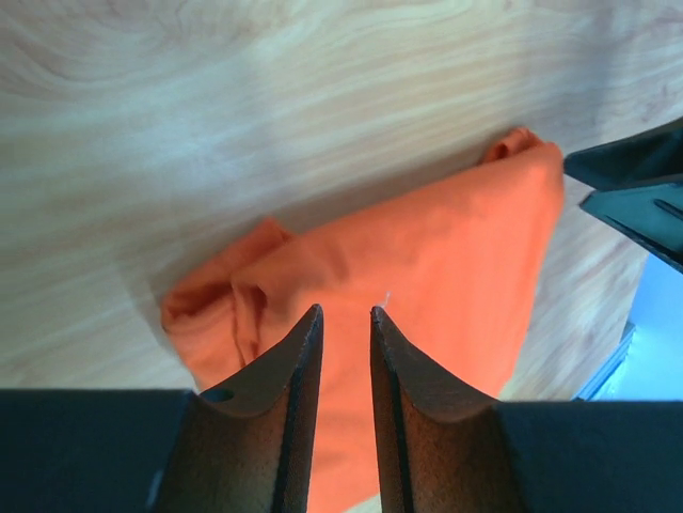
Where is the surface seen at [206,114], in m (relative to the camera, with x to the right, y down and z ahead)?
(-0.049, -0.050, 0.143)

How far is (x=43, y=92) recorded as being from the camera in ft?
0.37

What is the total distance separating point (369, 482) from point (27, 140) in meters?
0.25

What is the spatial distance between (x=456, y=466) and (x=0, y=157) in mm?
136

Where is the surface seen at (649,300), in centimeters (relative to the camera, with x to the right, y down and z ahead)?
(52.7, 7.2, 72.2)

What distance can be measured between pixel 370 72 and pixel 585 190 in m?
0.29

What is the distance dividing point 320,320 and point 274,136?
3.06 inches

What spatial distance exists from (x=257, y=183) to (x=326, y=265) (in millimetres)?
43

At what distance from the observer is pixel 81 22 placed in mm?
113

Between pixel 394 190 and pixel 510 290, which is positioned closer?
pixel 394 190

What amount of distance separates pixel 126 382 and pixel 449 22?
215 mm

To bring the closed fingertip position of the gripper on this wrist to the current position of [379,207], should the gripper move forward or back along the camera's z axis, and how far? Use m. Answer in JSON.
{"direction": "forward", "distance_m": 0.035}

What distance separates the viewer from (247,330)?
16.0 cm

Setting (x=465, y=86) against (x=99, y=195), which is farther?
(x=465, y=86)

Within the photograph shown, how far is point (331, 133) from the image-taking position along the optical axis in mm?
180

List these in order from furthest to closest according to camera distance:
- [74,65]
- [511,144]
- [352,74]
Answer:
[511,144] → [352,74] → [74,65]

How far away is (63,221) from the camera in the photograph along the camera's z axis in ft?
0.42

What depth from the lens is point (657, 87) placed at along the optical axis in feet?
1.35

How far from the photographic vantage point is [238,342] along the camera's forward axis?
0.16 meters

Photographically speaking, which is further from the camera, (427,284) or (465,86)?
(465,86)

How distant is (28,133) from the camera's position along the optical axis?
0.11 metres

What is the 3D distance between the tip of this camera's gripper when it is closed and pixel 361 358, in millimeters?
62

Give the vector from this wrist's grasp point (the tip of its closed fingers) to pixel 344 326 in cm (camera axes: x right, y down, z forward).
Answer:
(-0.1, 0.9, 3.6)

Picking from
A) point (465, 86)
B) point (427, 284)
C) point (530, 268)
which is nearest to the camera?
point (427, 284)

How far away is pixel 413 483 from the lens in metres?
0.06

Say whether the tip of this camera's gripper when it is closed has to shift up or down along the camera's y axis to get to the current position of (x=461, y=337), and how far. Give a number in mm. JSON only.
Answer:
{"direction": "down", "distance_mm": 25}

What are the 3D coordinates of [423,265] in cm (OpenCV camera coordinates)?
(3.5, 0.3, 19.6)
